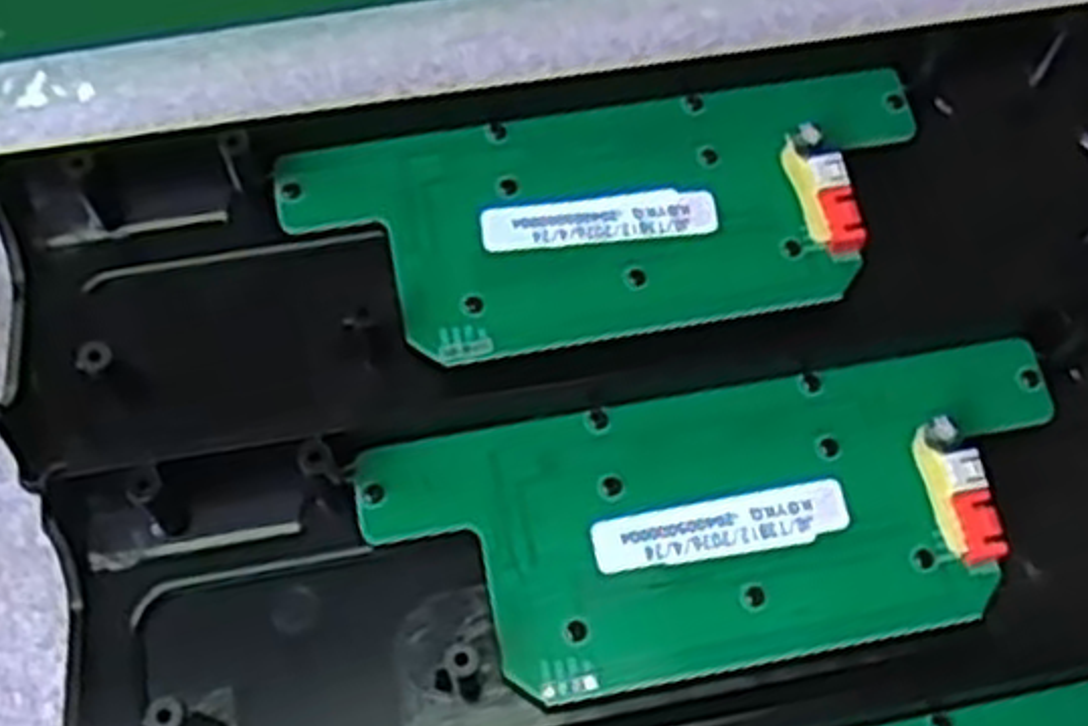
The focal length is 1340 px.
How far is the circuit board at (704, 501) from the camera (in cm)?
25.6
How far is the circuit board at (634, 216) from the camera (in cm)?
28.2
